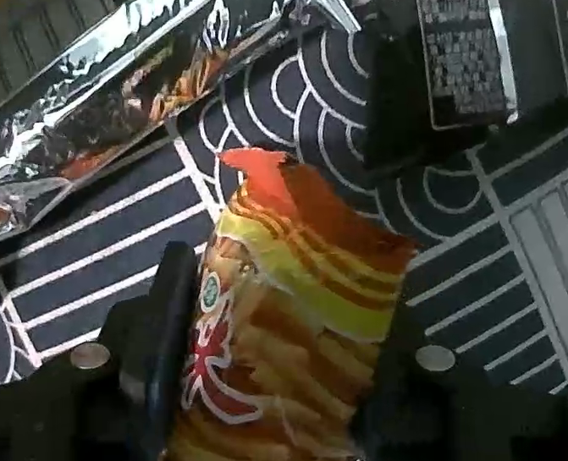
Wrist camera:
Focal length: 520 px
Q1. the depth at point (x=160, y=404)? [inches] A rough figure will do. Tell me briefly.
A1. 3 inches.

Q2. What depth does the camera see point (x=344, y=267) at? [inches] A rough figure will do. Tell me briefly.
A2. Roughly 3 inches from the viewpoint.

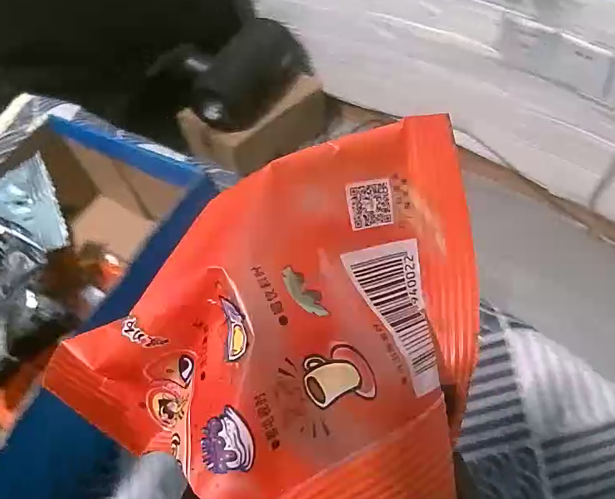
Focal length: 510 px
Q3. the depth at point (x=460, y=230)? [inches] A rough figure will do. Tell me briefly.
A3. 4 inches.

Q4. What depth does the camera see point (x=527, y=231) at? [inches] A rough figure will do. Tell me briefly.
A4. Roughly 32 inches from the viewpoint.

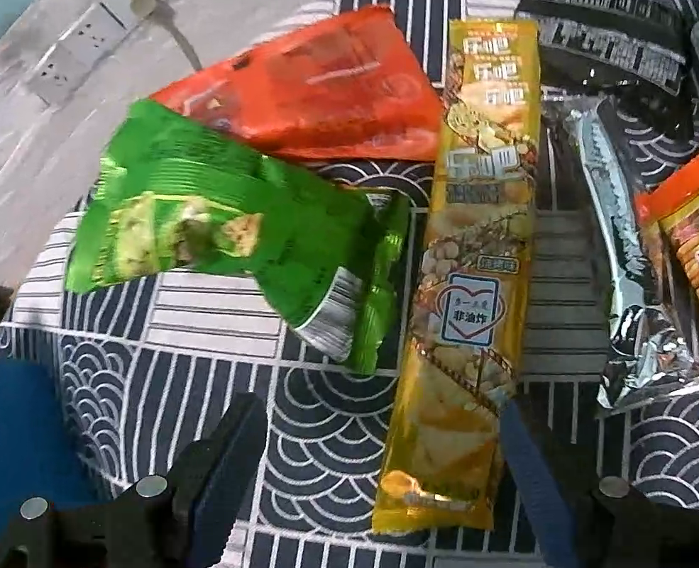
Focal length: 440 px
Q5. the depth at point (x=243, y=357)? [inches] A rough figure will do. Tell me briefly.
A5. 7 inches.

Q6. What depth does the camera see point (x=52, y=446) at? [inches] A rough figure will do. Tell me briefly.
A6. Roughly 8 inches from the viewpoint.

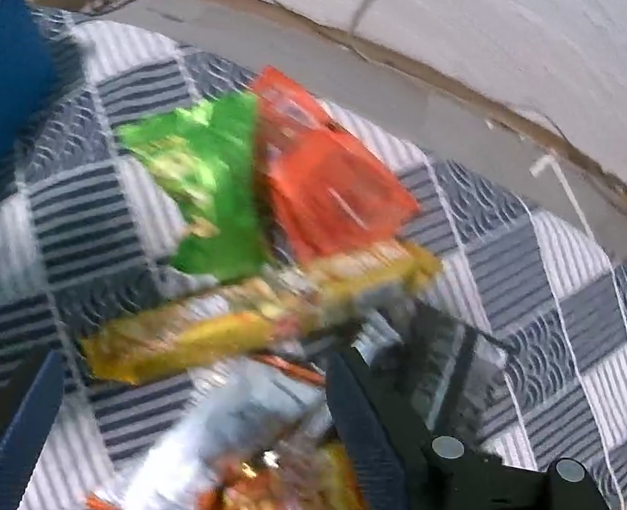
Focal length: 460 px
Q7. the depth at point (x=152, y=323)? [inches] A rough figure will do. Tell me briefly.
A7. 10 inches.

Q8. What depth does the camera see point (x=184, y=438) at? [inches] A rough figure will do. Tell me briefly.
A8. Roughly 9 inches from the viewpoint.

